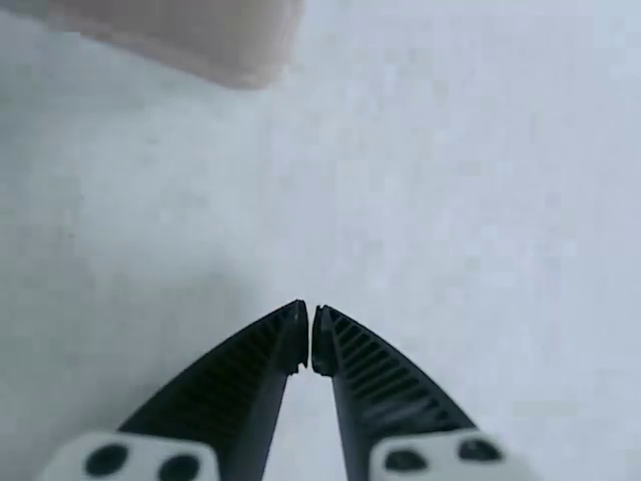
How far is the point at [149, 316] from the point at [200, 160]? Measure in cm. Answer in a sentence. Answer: The direct distance between the point at [149, 316] and the point at [200, 160] works out to 6.6 cm.
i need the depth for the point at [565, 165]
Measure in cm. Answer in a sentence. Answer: The point at [565, 165] is at a depth of 24.4 cm.
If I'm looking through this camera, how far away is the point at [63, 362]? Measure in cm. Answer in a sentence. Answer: The point at [63, 362] is at a depth of 16.2 cm.
